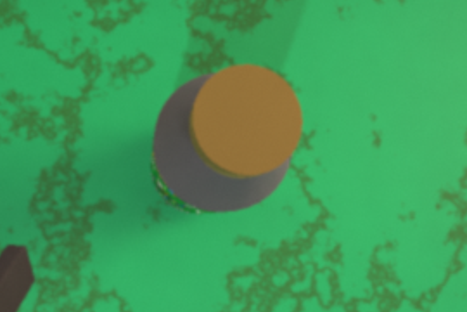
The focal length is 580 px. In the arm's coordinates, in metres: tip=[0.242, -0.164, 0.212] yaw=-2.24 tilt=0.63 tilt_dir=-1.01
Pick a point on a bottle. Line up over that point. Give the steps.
Bottle: at (230, 136)
Spot straight below the gripper: (202, 235)
Gap right in the image ≈ -0.008 m (as if seen from straight overhead; perspective puts the point's pixel right of the landing spot)
Gap up in the image ≈ 0.032 m
Image right, in the arm's axes = (cos(yaw), sin(yaw)) = (cos(-2.24), sin(-2.24)) = (-0.620, -0.784)
Image up, in the arm's axes = (-sin(yaw), cos(yaw)) = (0.784, -0.620)
Move = gap right × image right + gap up × image up = -0.008 × (-0.620, -0.784) + 0.032 × (0.784, -0.620) = (0.030, -0.014) m
New position = tip + move = (0.242, -0.164) + (0.030, -0.014) = (0.272, -0.178) m
Length of the move = √(0.030² + (-0.014)²) = 0.033 m
Lined up already (within 0.02 m)? 0.033 ≥ 0.02, so no
